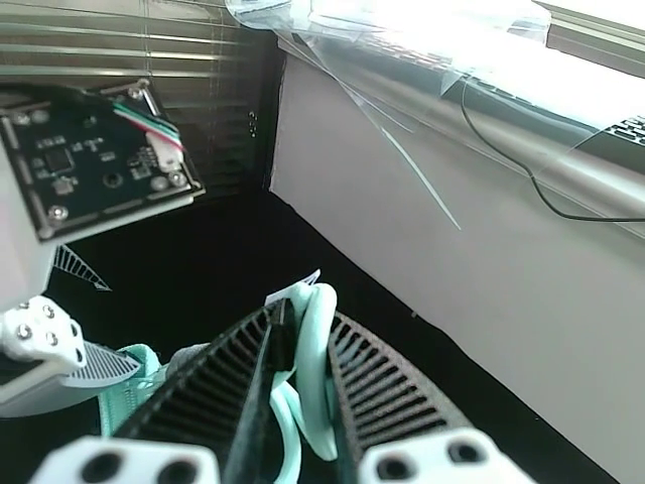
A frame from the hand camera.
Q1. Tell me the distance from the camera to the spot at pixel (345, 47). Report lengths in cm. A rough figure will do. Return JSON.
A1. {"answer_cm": 48}

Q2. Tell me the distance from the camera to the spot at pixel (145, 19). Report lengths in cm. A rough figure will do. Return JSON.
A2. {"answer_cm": 54}

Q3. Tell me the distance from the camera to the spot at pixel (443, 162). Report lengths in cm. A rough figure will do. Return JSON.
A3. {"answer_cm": 49}

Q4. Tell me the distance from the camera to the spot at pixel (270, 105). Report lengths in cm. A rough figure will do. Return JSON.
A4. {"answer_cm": 69}

